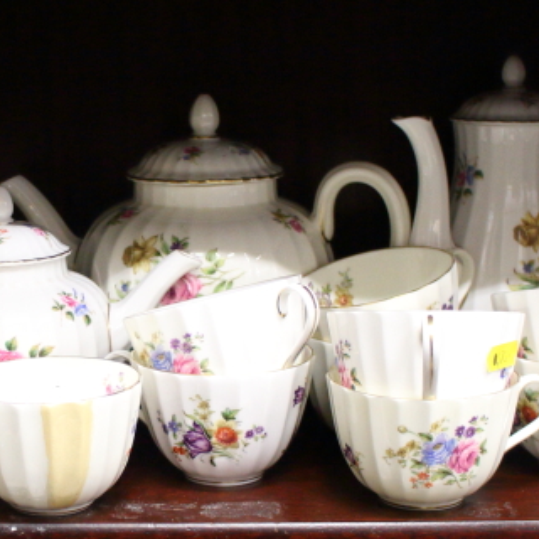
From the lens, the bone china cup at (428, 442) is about 82.8 centimetres away.
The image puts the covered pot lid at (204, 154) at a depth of 98.3 centimetres.
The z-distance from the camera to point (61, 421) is 82.0 centimetres.
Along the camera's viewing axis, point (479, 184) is 98.7 centimetres out.
